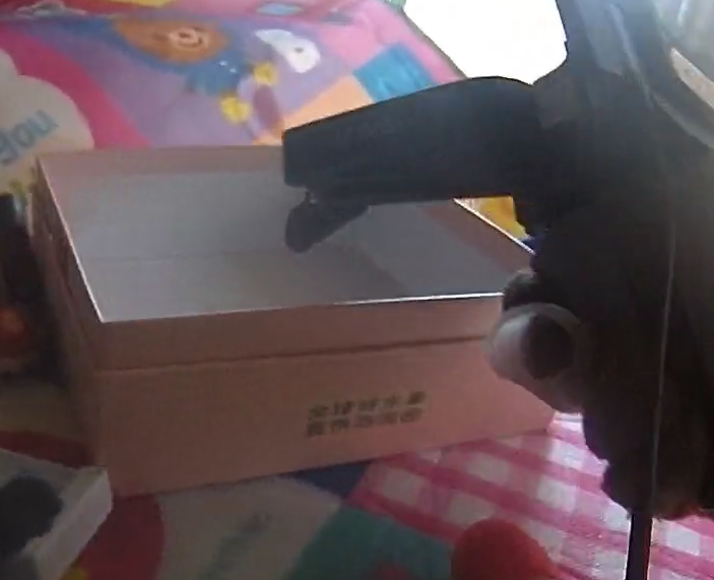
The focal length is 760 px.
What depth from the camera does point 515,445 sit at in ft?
1.036

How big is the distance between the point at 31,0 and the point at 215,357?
567mm

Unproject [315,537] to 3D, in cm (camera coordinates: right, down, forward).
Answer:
(-1.3, 8.1, 24.2)

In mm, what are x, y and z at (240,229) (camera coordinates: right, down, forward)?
(-65, -35, 429)

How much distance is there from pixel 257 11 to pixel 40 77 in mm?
245

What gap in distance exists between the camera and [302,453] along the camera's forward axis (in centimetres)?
26.9

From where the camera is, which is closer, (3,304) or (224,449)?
(224,449)

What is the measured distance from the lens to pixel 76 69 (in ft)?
1.482

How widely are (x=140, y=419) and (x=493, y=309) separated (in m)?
0.137

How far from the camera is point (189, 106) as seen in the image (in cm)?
48.7

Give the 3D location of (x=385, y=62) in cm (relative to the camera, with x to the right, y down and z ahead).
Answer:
(2.8, -19.5, 63.3)

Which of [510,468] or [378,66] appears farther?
[378,66]

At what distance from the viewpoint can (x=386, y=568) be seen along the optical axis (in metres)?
0.234

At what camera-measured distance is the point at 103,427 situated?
8.90 inches

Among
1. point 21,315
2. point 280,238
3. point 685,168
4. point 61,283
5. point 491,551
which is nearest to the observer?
point 685,168

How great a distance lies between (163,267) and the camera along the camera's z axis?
40.6 centimetres

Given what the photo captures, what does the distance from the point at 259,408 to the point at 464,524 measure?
0.084 m

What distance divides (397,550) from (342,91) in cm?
41.6

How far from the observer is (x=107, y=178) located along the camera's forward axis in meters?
0.383

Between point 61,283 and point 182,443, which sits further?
point 61,283

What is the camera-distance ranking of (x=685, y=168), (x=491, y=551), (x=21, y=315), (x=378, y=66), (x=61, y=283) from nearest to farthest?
(x=685, y=168)
(x=491, y=551)
(x=61, y=283)
(x=21, y=315)
(x=378, y=66)

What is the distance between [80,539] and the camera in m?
0.212

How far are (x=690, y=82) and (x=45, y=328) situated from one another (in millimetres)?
264
